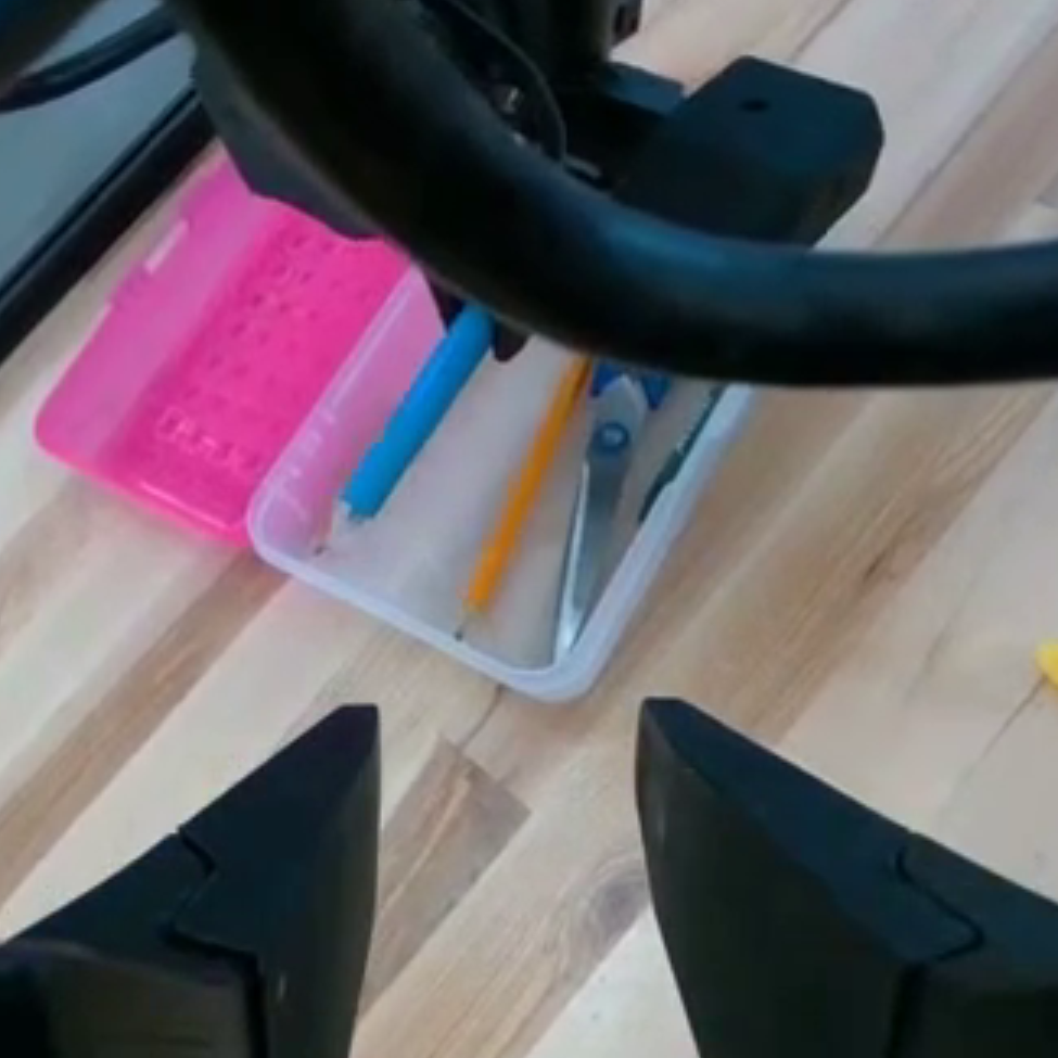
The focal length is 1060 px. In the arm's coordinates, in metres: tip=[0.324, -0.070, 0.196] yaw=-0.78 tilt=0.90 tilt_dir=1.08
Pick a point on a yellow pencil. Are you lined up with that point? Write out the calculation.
Yellow pencil: at (529, 480)
Where the gripper would land if lowered vertically: (717, 992)
Gap right in the image ≈ -0.040 m
Gap up in the image ≈ 0.164 m
Image right, in the arm's axes = (cos(yaw), sin(yaw)) = (cos(-0.78), sin(-0.78)) = (0.711, -0.703)
Image up, in the arm's axes = (-sin(yaw), cos(yaw)) = (0.703, 0.711)
Move = gap right × image right + gap up × image up = -0.040 × (0.711, -0.703) + 0.164 × (0.703, 0.711) = (0.087, 0.145) m
Goal = tip + move = (0.324, -0.070) + (0.087, 0.145) = (0.411, 0.075) m
Length of the move = √(0.087² + 0.145²) = 0.169 m
Lined up (within 0.02 m)? 0.169 ≥ 0.02, so no
